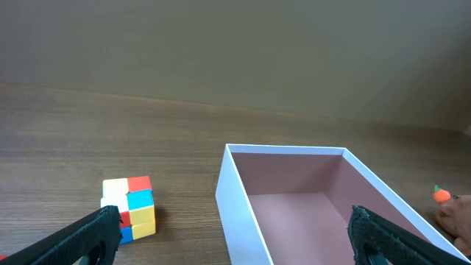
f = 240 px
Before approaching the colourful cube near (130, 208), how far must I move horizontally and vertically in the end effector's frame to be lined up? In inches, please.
Left by 4.1 inches / down by 4.0 inches.
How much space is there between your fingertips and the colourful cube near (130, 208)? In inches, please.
7.2 inches.
